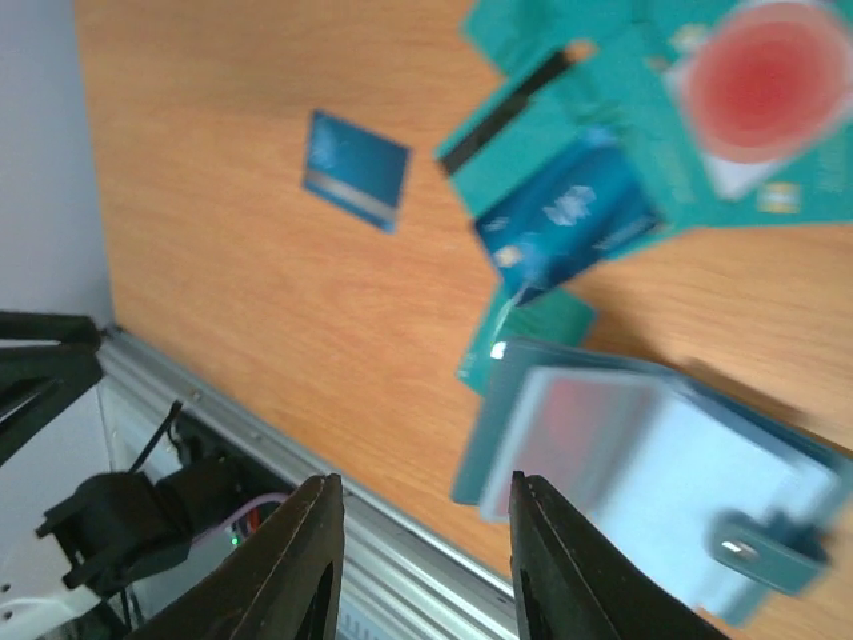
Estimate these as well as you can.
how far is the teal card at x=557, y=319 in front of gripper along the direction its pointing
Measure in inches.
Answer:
6.6
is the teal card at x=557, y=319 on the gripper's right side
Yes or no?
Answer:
yes
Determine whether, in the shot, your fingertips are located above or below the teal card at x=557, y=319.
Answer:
below
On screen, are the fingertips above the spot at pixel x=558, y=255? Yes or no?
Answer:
no
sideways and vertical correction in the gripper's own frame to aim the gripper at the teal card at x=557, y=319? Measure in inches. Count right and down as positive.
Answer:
[2.6, 1.8]
